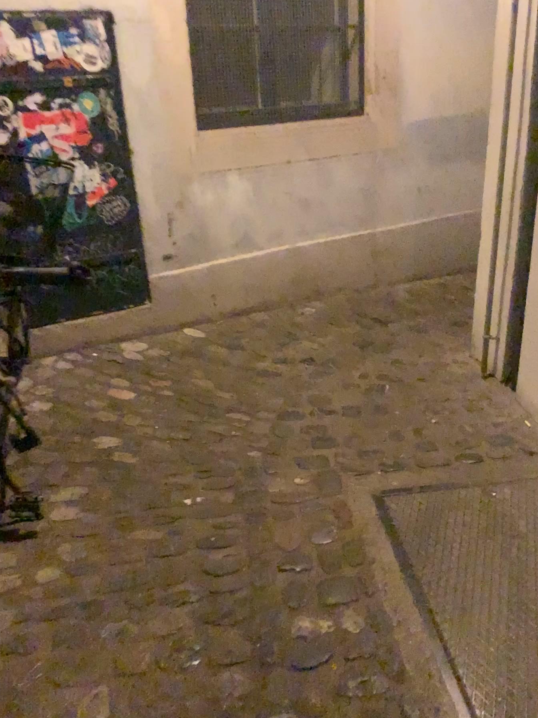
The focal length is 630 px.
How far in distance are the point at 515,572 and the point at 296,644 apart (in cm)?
60

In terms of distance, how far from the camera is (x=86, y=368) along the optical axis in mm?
2814

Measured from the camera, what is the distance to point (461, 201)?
13.4ft

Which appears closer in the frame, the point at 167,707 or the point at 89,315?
the point at 167,707

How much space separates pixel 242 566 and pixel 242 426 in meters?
0.72

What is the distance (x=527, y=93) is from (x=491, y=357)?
97 cm

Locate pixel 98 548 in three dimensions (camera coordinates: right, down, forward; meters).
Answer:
(-0.49, 0.54, 1.81)

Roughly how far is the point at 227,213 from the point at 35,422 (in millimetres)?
1444

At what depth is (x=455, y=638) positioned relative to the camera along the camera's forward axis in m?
1.48

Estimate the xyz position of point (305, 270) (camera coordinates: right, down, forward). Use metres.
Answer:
(0.21, -0.50, 3.56)

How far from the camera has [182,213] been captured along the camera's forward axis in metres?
3.08

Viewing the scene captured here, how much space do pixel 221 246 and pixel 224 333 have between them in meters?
0.46

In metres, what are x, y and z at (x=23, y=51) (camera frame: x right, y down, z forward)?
(-0.97, -1.21, 2.49)

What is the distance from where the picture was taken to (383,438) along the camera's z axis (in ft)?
7.38

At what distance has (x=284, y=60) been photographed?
10.7ft

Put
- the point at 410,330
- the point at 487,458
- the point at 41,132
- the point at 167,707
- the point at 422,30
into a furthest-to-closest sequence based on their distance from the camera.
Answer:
the point at 422,30 → the point at 410,330 → the point at 41,132 → the point at 487,458 → the point at 167,707

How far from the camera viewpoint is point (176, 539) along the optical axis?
185 cm

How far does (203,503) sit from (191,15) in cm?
225

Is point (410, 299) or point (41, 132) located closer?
point (41, 132)

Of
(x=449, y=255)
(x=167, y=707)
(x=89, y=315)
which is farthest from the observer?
(x=449, y=255)

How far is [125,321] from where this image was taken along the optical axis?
3.08m

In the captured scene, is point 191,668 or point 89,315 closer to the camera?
point 191,668

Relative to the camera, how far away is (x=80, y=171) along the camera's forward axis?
275 centimetres
